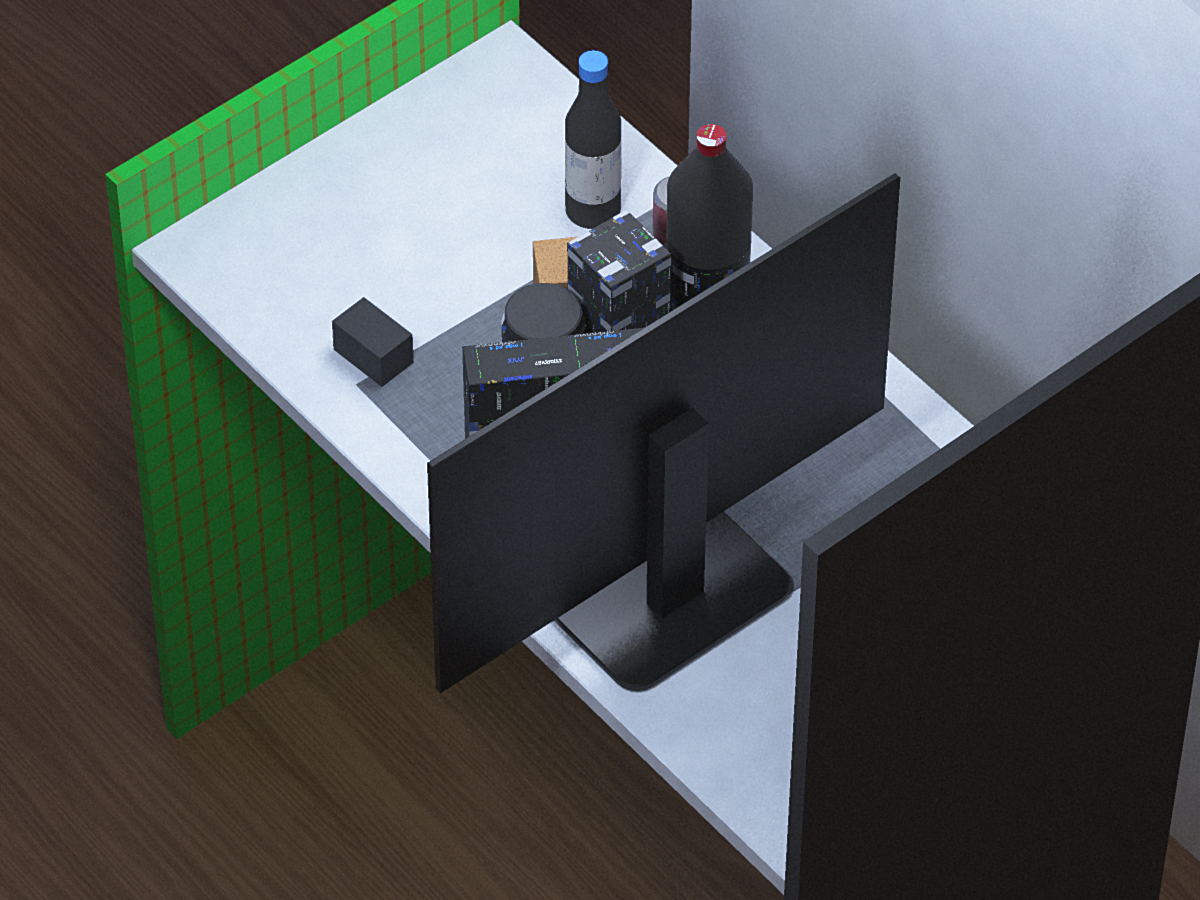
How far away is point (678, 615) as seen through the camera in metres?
5.13

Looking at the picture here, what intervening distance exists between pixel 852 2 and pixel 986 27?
0.24 metres

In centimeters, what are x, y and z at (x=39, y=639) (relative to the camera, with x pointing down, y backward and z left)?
(23.2, -623.1, 68.6)

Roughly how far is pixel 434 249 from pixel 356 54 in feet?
0.77

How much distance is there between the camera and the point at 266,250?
5.45 metres

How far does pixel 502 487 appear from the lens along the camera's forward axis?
481.0 cm

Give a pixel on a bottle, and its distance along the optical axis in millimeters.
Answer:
(707, 217), 5161 millimeters

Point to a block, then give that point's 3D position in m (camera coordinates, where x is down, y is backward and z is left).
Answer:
(372, 341), at (-0.113, -5.302, 0.237)

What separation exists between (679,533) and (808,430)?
0.19 meters

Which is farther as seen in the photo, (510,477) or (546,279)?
(546,279)

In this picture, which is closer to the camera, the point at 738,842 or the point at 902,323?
the point at 738,842

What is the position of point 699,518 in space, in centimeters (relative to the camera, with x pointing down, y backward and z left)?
(6.8, -504.2, -9.9)

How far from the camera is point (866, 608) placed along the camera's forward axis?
15.155 ft

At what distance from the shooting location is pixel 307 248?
5447mm

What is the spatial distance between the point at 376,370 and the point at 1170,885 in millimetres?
1290

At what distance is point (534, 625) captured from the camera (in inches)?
197.53

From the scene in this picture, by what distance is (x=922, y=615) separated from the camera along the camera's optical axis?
15.442ft

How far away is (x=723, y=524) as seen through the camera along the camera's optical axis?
204.68 inches

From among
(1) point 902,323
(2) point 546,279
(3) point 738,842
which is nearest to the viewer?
(3) point 738,842
